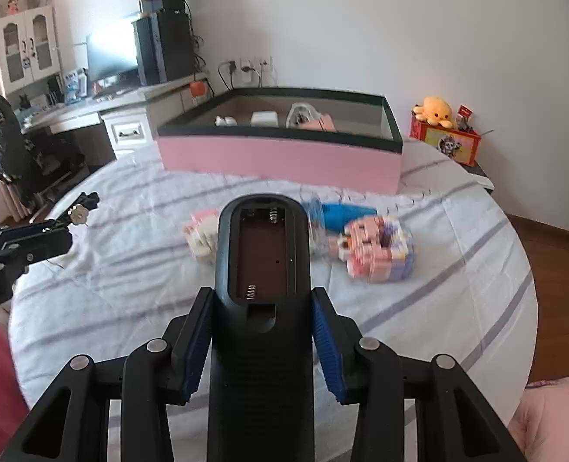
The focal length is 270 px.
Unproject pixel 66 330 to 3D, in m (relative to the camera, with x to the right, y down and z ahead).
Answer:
(-0.149, 0.071, 0.130)

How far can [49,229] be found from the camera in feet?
0.46

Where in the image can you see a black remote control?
[261, 278]

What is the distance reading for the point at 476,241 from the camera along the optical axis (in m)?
0.20

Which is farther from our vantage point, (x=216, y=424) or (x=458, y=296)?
(x=458, y=296)

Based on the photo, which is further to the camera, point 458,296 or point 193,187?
point 193,187

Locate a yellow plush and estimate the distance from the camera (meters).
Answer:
[435, 108], 0.952 meters

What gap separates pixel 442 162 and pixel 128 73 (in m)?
1.72

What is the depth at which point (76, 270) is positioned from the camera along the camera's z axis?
17.5cm

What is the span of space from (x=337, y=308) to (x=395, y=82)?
131.3 centimetres

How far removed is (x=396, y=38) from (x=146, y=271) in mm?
1371

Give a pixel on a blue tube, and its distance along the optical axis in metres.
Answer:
(339, 210), 0.210 metres

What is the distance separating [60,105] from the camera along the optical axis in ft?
4.66

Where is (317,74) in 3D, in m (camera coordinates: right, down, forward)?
(0.180, -0.772, 1.161)

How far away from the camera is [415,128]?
1.12m

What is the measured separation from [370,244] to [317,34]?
1.28 metres

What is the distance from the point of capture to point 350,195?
0.25 metres

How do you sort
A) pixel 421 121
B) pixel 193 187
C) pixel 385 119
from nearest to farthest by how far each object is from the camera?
pixel 193 187 < pixel 385 119 < pixel 421 121

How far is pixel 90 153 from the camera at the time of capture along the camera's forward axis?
1.87m

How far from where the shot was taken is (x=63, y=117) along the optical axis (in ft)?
3.25
